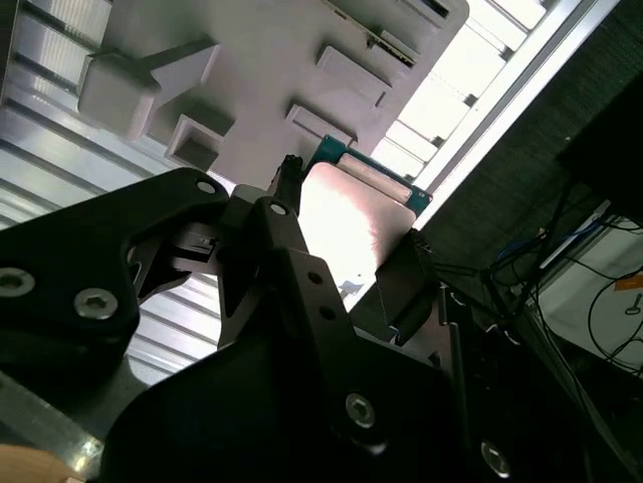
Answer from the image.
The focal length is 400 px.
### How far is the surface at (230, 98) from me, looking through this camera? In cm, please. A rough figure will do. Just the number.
31

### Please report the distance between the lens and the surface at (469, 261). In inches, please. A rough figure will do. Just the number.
55

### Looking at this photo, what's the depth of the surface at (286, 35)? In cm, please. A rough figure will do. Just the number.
29

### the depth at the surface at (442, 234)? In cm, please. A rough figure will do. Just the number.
134

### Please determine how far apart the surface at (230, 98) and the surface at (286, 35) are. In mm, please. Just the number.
63

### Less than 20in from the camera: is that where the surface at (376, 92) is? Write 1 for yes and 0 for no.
1

